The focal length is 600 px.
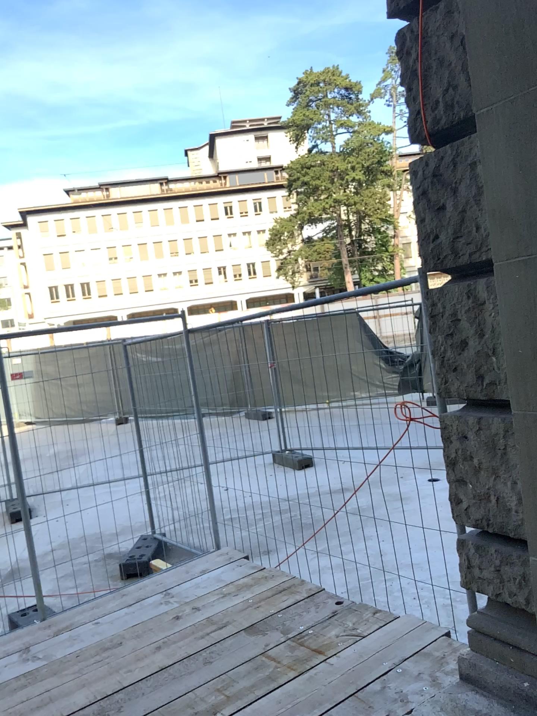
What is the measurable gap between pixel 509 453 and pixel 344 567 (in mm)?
2590

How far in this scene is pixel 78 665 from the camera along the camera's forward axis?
298 centimetres

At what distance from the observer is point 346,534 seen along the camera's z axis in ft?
15.9

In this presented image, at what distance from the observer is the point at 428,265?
2.36m

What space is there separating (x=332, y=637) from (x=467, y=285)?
183 centimetres

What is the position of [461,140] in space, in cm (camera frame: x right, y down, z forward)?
(70, -76, 215)

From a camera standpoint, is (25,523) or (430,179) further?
(25,523)

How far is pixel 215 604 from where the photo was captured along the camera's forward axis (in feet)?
11.3

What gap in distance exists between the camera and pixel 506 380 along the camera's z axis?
201cm

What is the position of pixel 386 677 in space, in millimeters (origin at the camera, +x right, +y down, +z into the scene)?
(503, 1384, 2531)

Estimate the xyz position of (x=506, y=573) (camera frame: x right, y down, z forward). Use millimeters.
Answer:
(890, 831, 2225)

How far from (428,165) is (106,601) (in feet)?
10.2

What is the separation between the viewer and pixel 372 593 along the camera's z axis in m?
3.98

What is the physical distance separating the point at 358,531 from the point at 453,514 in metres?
2.63

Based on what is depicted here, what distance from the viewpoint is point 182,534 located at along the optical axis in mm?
4984

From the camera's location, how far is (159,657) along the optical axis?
2953 mm

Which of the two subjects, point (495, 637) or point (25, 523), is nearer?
point (495, 637)

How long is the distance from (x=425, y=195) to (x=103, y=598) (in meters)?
3.08

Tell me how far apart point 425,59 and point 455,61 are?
8.1 inches

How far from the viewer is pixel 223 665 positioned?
2791mm
